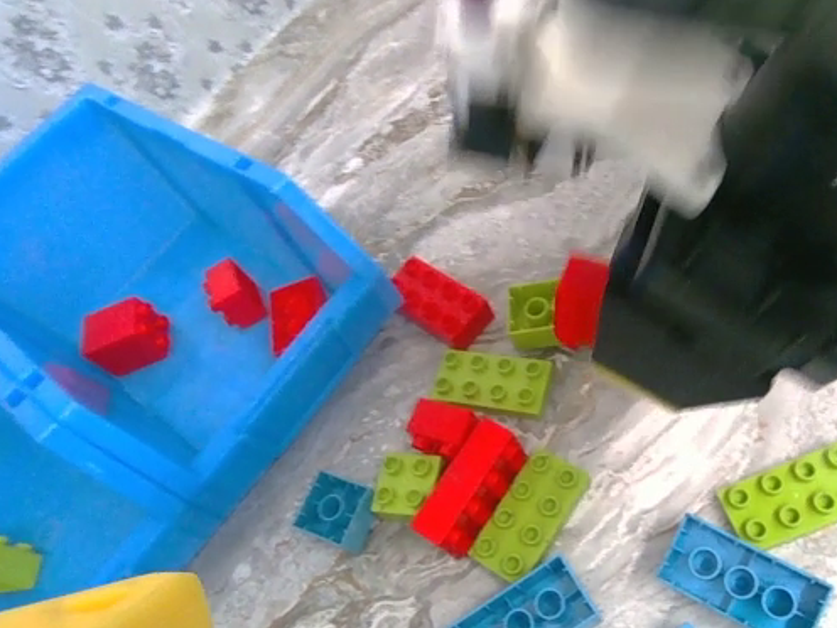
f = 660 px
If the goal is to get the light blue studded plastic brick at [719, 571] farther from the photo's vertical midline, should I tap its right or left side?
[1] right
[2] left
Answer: [2]
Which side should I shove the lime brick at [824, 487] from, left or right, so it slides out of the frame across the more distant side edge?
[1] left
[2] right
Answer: [2]
